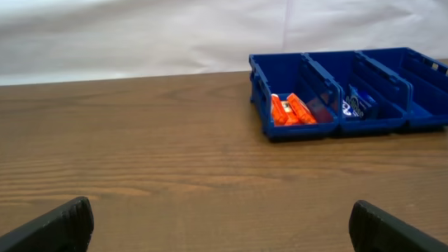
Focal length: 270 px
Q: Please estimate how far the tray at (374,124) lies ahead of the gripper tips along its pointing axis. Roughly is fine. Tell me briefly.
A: 275 millimeters or so.
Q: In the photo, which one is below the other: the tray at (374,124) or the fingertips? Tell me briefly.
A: The fingertips appear below the tray at (374,124) in the photo.
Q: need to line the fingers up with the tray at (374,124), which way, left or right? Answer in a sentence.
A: For the tray at (374,124), it's right.
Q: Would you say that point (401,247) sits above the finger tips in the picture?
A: No.
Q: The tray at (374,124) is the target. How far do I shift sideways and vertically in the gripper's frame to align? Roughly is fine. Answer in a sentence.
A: Move 207 millimeters right and 103 millimeters down.
